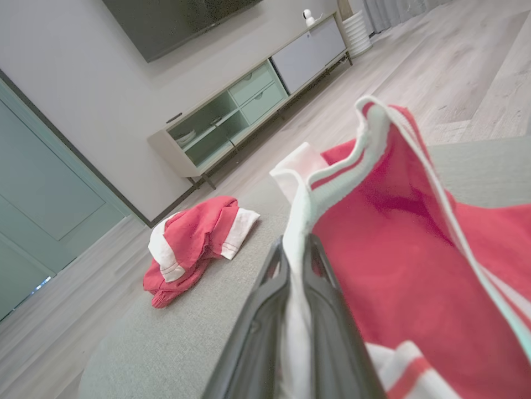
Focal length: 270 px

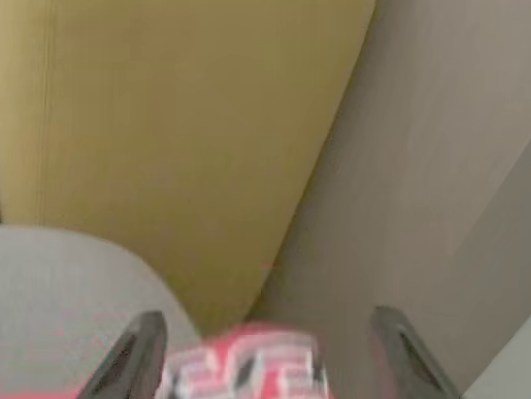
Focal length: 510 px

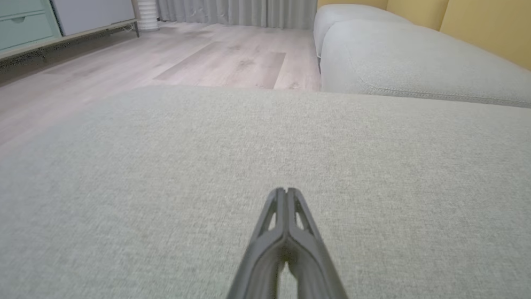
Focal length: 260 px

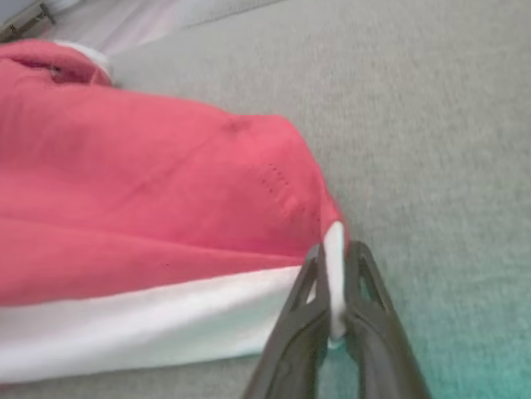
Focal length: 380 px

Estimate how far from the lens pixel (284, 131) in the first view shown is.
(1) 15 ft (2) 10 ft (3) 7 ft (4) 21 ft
3
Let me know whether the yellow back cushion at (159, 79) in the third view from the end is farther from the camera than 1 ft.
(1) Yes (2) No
1
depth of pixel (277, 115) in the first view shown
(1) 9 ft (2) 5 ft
1
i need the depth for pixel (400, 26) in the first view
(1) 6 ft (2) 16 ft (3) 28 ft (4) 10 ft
4
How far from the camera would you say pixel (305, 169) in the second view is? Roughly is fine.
2 ft.
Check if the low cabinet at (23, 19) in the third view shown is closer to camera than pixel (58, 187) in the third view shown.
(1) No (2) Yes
1
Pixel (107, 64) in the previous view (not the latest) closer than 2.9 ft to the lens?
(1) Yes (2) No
2
